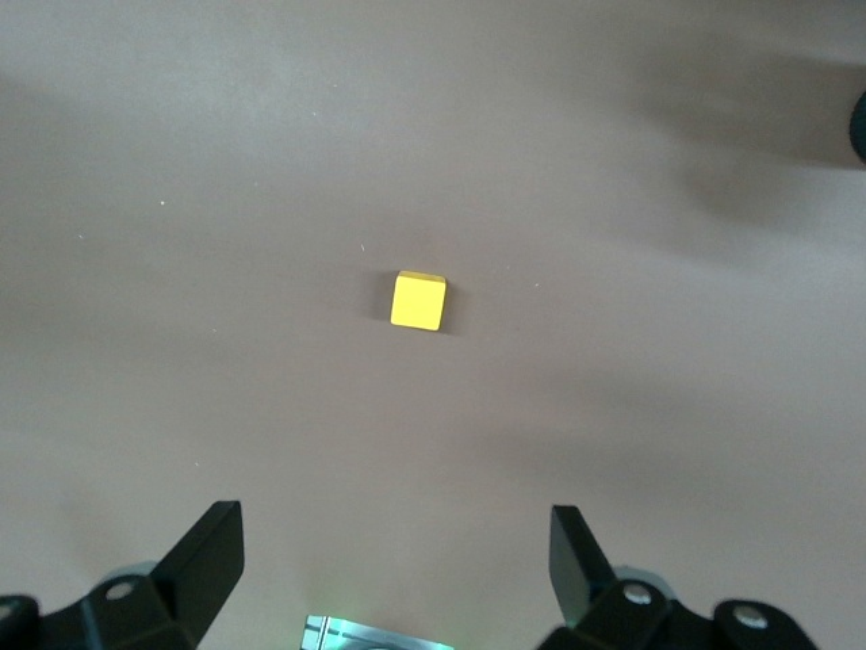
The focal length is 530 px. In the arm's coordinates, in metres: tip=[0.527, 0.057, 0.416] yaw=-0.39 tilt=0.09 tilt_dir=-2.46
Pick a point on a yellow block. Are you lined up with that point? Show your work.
Yellow block: at (420, 291)
Where the gripper would land: (438, 314)
Offset right in the image ≈ -0.017 m
Offset up in the image ≈ 0.023 m
Image right, in the arm's axes = (cos(yaw), sin(yaw)) = (cos(-0.39), sin(-0.39)) = (0.925, -0.380)
Image up, in the arm's axes = (-sin(yaw), cos(yaw)) = (0.380, 0.925)
Move = offset right × image right + offset up × image up = -0.017 × (0.925, -0.380) + 0.023 × (0.380, 0.925) = (-0.007, 0.028) m
New position = tip + move = (0.527, 0.057) + (-0.007, 0.028) = (0.520, 0.085) m
Length of the move = √((-0.007)² + 0.028²) = 0.029 m
Lined up (within 0.02 m)? 0.029 ≥ 0.02, so no
